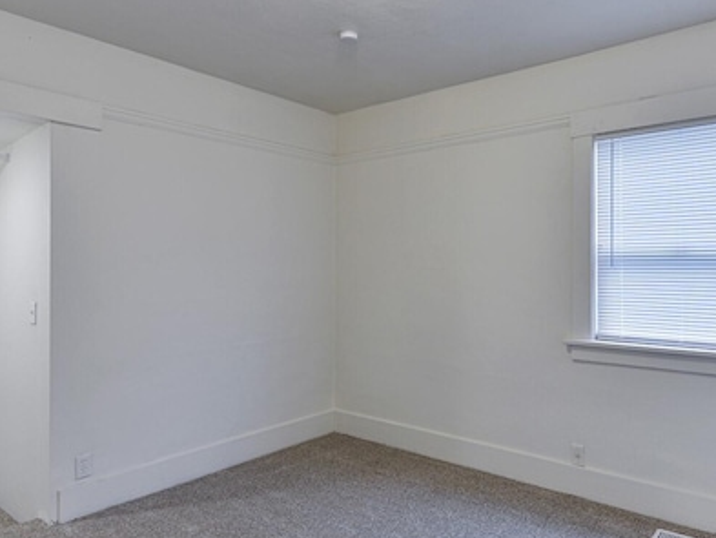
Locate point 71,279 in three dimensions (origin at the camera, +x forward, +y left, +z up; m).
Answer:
(2.99, 1.52, -0.06)

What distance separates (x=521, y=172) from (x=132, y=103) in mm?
2389

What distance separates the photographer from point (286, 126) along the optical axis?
13.6 ft

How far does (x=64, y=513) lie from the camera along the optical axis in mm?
2921

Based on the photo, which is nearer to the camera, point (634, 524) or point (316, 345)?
point (634, 524)

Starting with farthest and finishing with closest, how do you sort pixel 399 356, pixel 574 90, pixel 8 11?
1. pixel 399 356
2. pixel 574 90
3. pixel 8 11

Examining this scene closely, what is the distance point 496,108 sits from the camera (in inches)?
141

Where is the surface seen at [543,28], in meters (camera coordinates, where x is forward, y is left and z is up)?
(2.85, -0.97, 1.25)

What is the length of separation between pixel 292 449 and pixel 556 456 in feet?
6.09

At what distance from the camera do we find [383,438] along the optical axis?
13.7ft

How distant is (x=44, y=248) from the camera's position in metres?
2.94

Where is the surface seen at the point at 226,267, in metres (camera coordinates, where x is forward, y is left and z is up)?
(3.76, 0.88, 0.01)

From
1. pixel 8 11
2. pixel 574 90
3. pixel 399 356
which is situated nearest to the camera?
pixel 8 11

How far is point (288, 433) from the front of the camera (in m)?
4.13

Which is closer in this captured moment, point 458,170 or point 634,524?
point 634,524

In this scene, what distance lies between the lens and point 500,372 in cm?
356

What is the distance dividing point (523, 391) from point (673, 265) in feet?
3.78

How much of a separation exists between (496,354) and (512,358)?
0.38ft

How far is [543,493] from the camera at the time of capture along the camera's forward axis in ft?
10.7

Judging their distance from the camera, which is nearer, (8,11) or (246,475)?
(8,11)

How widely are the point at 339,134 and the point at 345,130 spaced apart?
64 mm

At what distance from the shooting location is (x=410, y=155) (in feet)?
13.2

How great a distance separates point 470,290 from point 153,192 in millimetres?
2115
